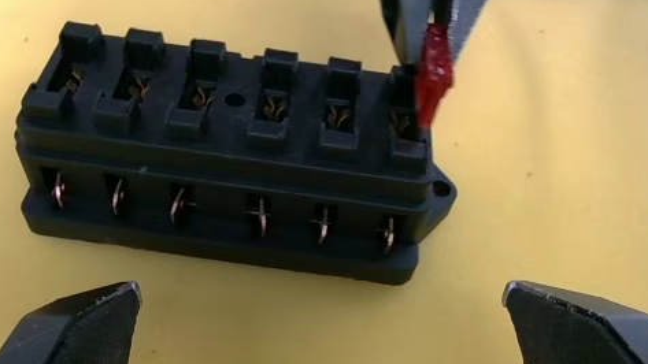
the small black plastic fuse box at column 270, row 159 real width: 5 centimetres
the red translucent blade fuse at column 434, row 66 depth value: 11 centimetres
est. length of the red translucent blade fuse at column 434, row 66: 2 centimetres
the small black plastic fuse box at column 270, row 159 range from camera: 12 centimetres
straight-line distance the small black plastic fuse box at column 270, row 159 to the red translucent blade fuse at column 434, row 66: 4 centimetres
